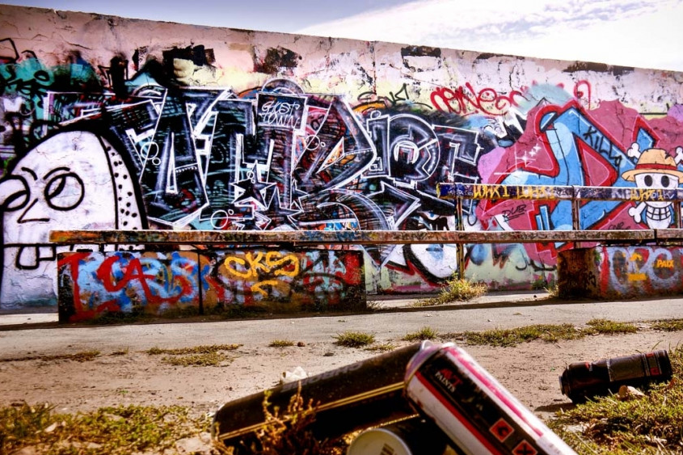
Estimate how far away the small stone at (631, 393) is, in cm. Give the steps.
Endpoints: (618, 392), (645, 395)
Real size ≈ 12.5 cm
Size in the image = √((645 - 618)² + (395 - 392)²) = 27 px
Focal length ≈ 510 px
Distance from the camera = focal length · real size / size in the image = 510 · 12.5 / 27 = 236.1 cm
